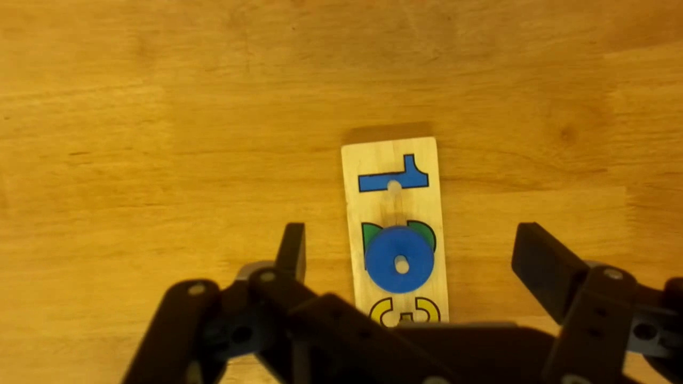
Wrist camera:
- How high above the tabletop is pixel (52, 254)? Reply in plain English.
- It's 0 mm up.
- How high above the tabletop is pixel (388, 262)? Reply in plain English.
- Its height is 16 mm.
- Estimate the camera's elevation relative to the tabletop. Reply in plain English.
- The camera is at 239 mm.
